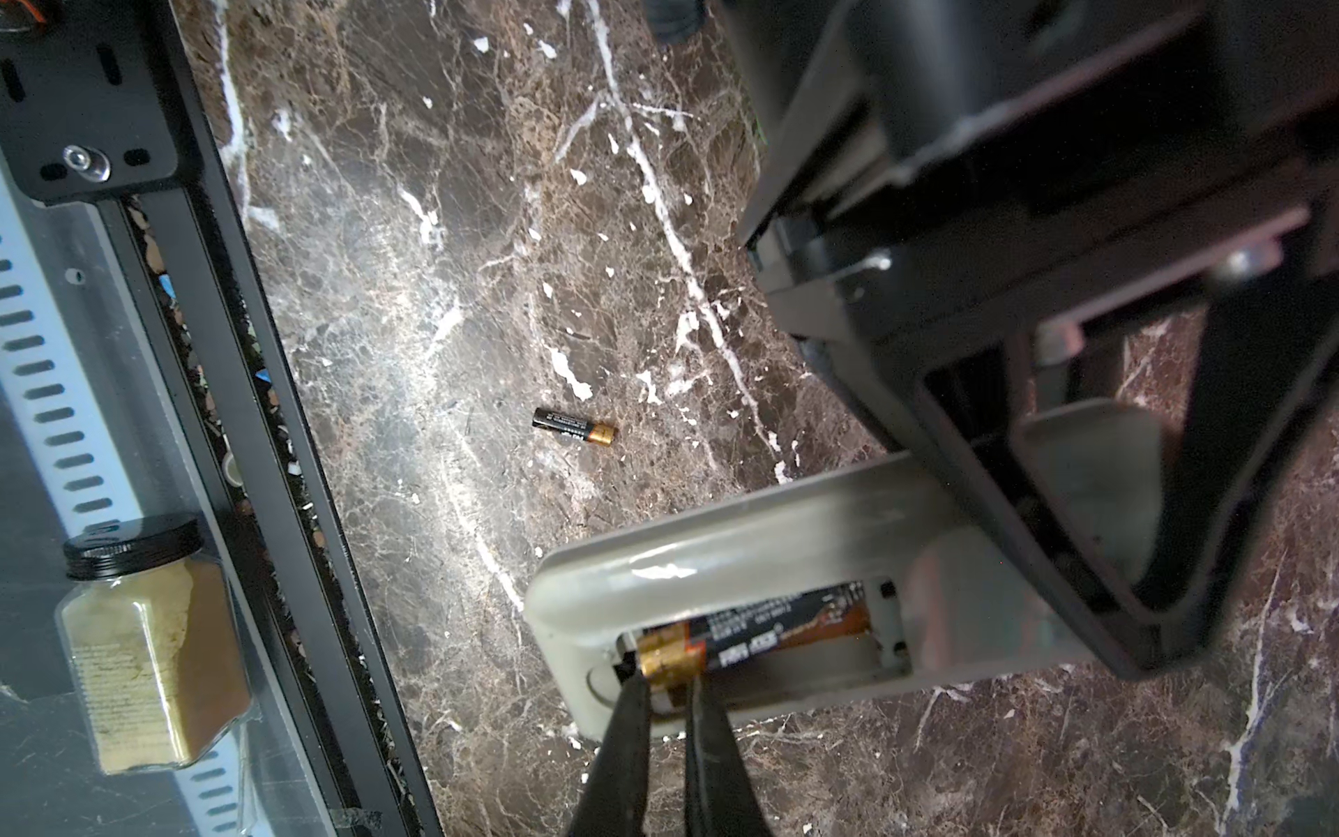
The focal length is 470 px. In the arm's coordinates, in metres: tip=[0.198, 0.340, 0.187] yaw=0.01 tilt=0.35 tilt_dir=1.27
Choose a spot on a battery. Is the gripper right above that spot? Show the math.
Battery: pixel (704, 643)
Where the gripper would land: (625, 483)
Gap right in the image: about 0.010 m
Gap up in the image: about 0.009 m (measured in the arm's xy plane; from this camera angle, the point appears below the landing spot)
Image right, in the arm's axes = (cos(yaw), sin(yaw)) = (cos(0.01), sin(0.01)) = (1.000, 0.010)
Image up, in the arm's axes = (-sin(yaw), cos(yaw)) = (-0.010, 1.000)
Move = gap right * image right + gap up * image up = 0.010 * (1.000, 0.010) + 0.009 * (-0.010, 1.000) = (0.010, 0.009) m
Target = tip + move = (0.198, 0.340) + (0.010, 0.009) = (0.208, 0.349) m
Length of the move = sqrt(0.010^2 + 0.009^2) = 0.013 m
Lined up (within 0.02 m)? 0.013 < 0.02, so yes
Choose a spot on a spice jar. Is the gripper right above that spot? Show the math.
Spice jar: pixel (146, 614)
Where the gripper would land: (625, 483)
Gap right in the image: about -0.214 m
Gap up in the image: about -0.038 m
Image right, in the arm's axes = (cos(yaw), sin(yaw)) = (cos(0.01), sin(0.01)) = (1.000, 0.010)
Image up, in the arm's axes = (-sin(yaw), cos(yaw)) = (-0.010, 1.000)
Move = gap right * image right + gap up * image up = -0.214 * (1.000, 0.010) + (-0.038) * (-0.010, 1.000) = (-0.214, -0.040) m
Target = tip + move = (0.198, 0.340) + (-0.214, -0.040) = (-0.016, 0.300) m
Length of the move = sqrt((-0.214)^2 + (-0.040)^2) = 0.218 m
Lined up (within 0.02 m)? 0.218 >= 0.02, so no
